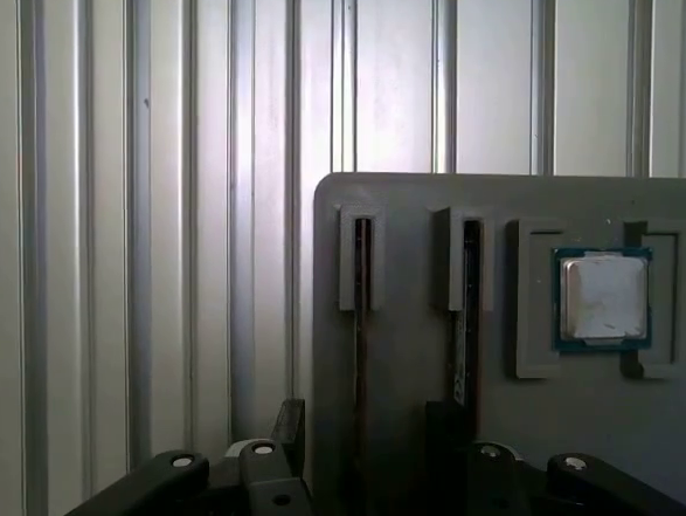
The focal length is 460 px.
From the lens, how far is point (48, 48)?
6.87 inches

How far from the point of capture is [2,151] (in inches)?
6.82

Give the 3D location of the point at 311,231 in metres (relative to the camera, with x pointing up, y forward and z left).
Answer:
(0.010, 0.178, 0.012)

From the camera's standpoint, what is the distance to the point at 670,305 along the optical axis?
6.65 inches

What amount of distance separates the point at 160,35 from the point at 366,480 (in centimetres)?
18.5

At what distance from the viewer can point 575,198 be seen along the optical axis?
174 millimetres

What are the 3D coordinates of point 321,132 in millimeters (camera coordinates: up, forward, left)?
(48, 179, 8)

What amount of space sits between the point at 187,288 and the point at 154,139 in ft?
0.191

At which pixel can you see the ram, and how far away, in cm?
(359, 302), 15.4 cm

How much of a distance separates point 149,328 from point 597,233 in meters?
0.173

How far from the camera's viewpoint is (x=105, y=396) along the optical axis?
174 mm

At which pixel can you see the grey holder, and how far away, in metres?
[403,195], 0.172 metres

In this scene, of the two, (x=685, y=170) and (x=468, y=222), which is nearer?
(x=468, y=222)

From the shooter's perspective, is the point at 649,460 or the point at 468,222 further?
the point at 649,460

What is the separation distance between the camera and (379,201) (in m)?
0.171

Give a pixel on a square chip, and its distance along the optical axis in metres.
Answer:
(602,296), 0.164 metres

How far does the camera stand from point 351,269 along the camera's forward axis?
5.98 inches

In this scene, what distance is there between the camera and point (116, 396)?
175mm

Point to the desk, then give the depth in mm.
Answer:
(136, 219), 176 mm

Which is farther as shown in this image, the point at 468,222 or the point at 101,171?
the point at 101,171

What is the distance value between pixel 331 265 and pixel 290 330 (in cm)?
3.1
